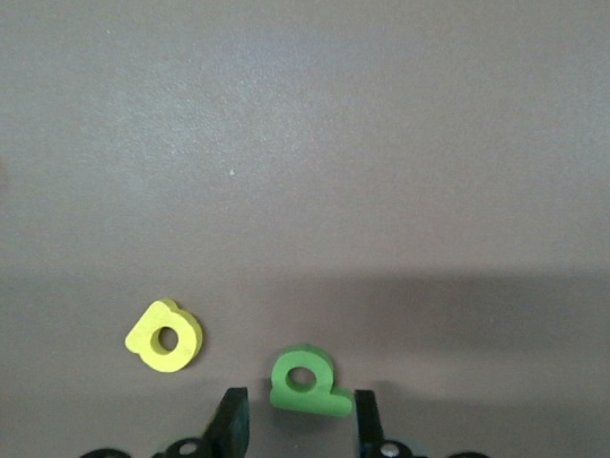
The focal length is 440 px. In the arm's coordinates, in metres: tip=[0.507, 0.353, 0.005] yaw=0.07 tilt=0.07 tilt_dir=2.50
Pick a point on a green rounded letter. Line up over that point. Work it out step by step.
Green rounded letter: at (306, 381)
Where the gripper would land: (304, 409)
Gap right in the picture ≈ 0.001 m
Gap up in the picture ≈ 0.009 m
Picture right, in the arm's axes = (cos(yaw), sin(yaw)) = (cos(0.07), sin(0.07)) = (0.998, 0.070)
Picture up, in the arm's axes = (-sin(yaw), cos(yaw)) = (-0.070, 0.998)
Move = gap right · picture right + gap up · picture up = 0.001 · (0.998, 0.070) + 0.009 · (-0.070, 0.998) = (0.000, 0.009) m
Goal = tip + move = (0.507, 0.353) + (0.000, 0.009) = (0.507, 0.362) m
Distance to move = √(0.000² + 0.009²) = 0.009 m
Lined up before moving (within 0.02 m)? 0.009 < 0.02, so yes
